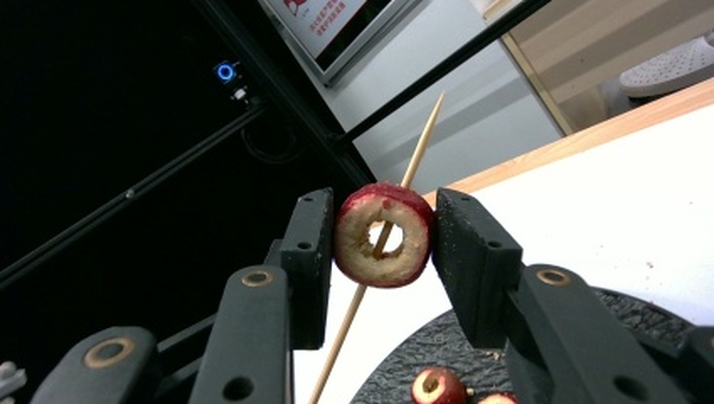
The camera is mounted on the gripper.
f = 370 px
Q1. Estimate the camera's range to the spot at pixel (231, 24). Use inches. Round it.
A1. ~58 in.

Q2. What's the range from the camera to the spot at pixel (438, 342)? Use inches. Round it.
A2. ~9 in.

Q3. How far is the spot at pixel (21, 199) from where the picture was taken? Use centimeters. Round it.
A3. ~102 cm.

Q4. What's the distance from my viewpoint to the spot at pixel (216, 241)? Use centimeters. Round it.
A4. ~138 cm.

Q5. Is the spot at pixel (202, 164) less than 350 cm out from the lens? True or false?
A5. True.

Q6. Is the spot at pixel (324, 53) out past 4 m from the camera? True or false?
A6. False.

